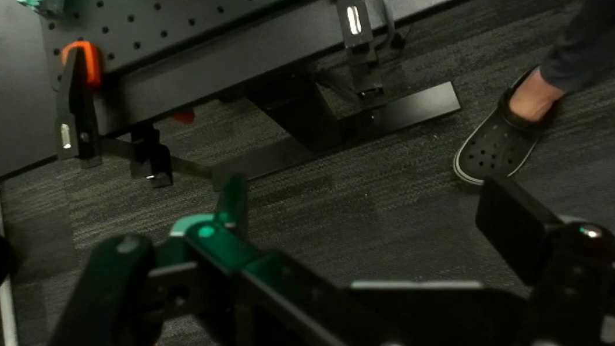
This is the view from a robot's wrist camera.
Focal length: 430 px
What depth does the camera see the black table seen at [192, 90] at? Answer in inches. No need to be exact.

17

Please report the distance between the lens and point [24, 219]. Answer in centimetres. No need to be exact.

141

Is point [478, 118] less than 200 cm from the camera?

Yes.

